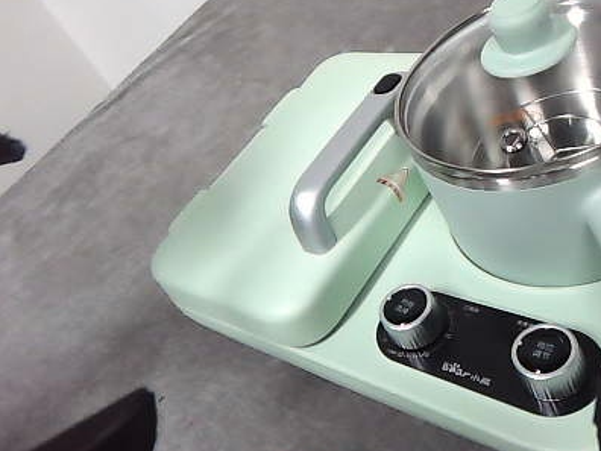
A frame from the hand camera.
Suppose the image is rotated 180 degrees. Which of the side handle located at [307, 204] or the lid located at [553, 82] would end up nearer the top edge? the side handle
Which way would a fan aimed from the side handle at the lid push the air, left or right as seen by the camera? right
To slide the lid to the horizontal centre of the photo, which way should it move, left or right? left
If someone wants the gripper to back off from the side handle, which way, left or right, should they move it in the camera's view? right
